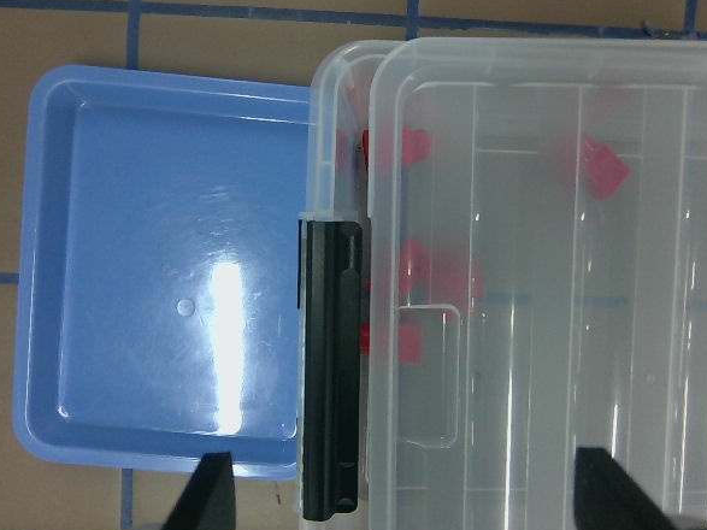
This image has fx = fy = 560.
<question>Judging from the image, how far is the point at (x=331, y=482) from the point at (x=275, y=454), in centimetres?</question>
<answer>17.7 cm</answer>
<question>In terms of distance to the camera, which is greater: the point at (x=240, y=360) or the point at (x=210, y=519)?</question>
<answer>the point at (x=240, y=360)</answer>
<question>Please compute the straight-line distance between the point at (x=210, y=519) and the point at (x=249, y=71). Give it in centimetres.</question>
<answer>42.2 cm</answer>
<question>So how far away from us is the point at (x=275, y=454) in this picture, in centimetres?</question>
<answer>48.7 cm</answer>
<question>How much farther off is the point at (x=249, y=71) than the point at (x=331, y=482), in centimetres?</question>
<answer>15.4 cm</answer>
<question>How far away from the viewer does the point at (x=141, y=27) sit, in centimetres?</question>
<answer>47.4 cm</answer>
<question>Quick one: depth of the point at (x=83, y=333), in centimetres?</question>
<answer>49.1 cm</answer>
